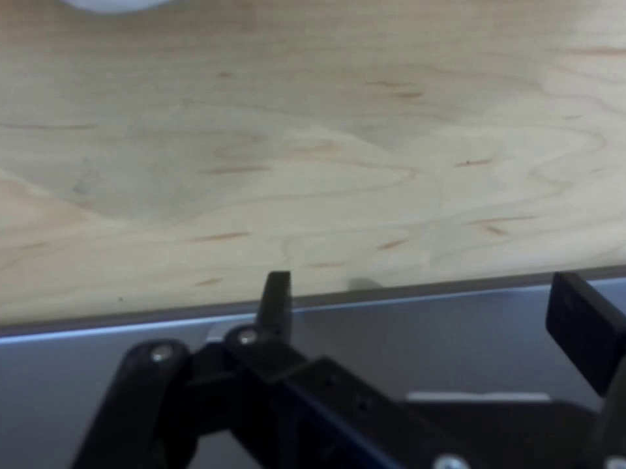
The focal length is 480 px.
range the surface at (312,37) to the surface at (236,103) (cm): 3.5
point-to-point distance the surface at (302,144)–the surface at (619,174) (cm): 12.6
the surface at (378,370) to the surface at (391,234) straight line (cm): 5.4
the surface at (378,370) camera depth (cm): 18.7
depth to the surface at (302,144) (cm): 17.5
